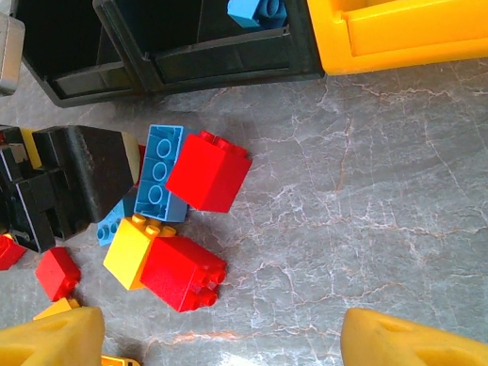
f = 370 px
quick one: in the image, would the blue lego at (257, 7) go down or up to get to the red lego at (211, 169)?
down

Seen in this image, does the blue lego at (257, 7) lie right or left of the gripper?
right

